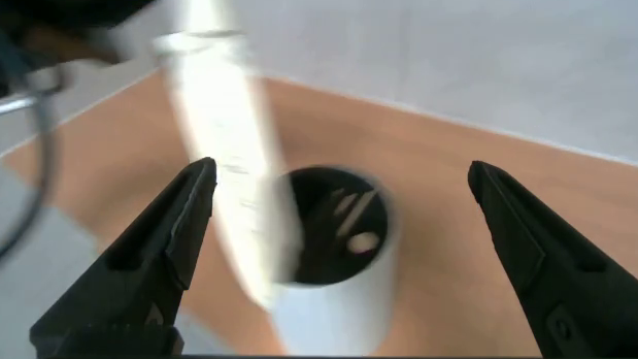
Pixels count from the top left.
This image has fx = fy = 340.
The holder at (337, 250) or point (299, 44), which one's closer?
the holder at (337, 250)
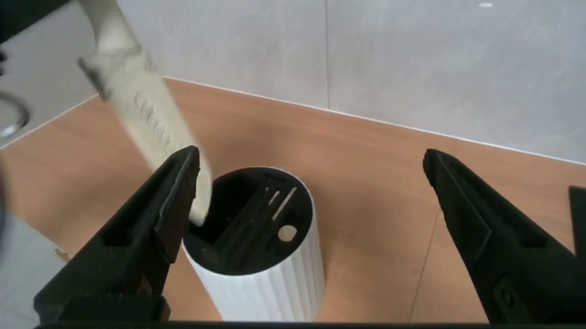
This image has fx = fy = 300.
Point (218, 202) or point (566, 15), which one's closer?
point (218, 202)
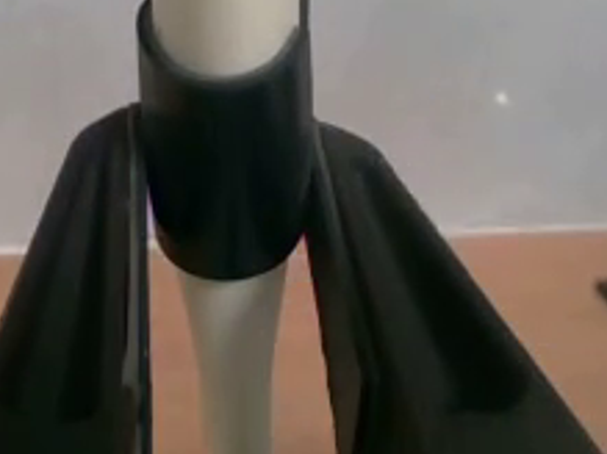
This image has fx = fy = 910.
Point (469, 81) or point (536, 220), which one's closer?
point (469, 81)
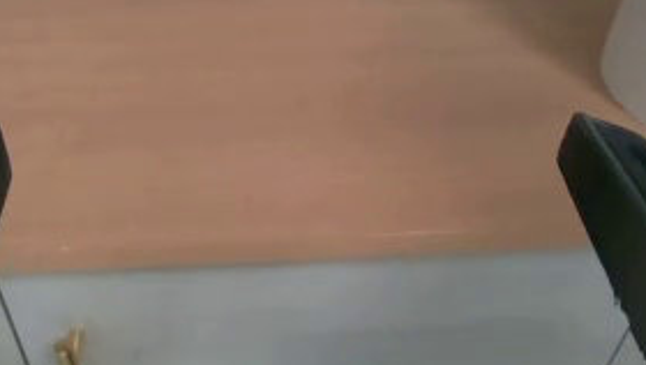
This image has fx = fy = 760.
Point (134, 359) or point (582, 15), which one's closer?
point (134, 359)
